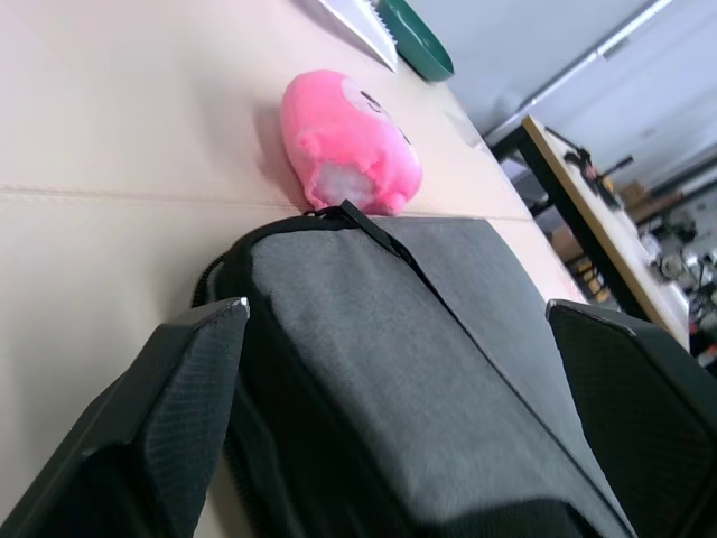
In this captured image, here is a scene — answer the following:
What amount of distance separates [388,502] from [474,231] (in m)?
0.210

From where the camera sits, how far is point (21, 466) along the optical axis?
9.3 cm

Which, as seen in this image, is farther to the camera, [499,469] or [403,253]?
[403,253]

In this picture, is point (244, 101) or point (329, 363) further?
point (244, 101)

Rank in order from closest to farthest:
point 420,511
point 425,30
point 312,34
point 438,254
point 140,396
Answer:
point 140,396, point 420,511, point 438,254, point 312,34, point 425,30

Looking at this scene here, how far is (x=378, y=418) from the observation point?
12.4 centimetres

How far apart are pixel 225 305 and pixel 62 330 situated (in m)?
0.056

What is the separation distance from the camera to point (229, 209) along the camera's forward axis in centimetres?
18.8

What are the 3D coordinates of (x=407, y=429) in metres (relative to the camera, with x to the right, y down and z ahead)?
(0.013, 0.046, 0.128)

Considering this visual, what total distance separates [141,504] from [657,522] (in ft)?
0.245

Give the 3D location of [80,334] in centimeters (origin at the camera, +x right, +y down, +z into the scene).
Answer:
(-7.5, 1.7, 11.6)

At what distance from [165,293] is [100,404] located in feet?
0.282

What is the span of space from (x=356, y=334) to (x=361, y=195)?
11.6 cm

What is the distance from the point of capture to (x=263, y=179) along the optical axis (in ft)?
0.711

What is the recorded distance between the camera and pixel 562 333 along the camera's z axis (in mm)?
96

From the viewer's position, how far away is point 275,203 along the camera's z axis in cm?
21.4

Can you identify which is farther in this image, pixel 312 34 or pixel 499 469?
pixel 312 34

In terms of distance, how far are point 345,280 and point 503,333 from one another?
101mm

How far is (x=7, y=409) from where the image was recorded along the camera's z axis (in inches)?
3.80

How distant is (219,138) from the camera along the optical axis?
0.208 metres

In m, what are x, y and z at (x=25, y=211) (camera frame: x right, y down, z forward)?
(-0.096, -0.016, 0.124)

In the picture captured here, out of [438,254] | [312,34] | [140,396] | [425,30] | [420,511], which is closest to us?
[140,396]

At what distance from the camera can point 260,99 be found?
0.255m
